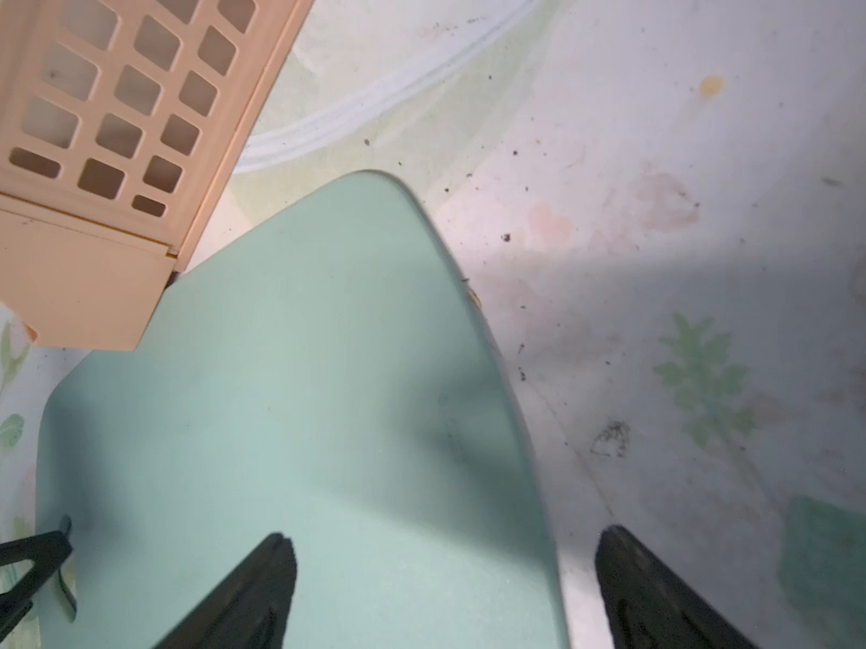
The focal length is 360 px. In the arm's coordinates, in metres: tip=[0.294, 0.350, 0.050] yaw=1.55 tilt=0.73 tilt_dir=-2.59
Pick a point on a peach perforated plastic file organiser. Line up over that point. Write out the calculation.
Peach perforated plastic file organiser: pixel (52, 282)
Going straight down, the gripper lands at: (489, 502)
Offset right in the picture: about -0.189 m
Offset up in the picture: about 0.079 m
Picture right, in the arm's axes = (cos(yaw), sin(yaw)) = (cos(1.55), sin(1.55)) = (0.021, 1.000)
Picture up, in the arm's axes = (-sin(yaw), cos(yaw)) = (-1.000, 0.021)
Move = offset right * picture right + offset up * picture up = -0.189 * (0.021, 1.000) + 0.079 * (-1.000, 0.021) = (-0.083, -0.187) m
Target = tip + move = (0.294, 0.350) + (-0.083, -0.187) = (0.211, 0.163) m
Distance to move = sqrt((-0.083)^2 + (-0.187)^2) = 0.205 m
Already lined up (within 0.02 m)? 0.205 >= 0.02, so no
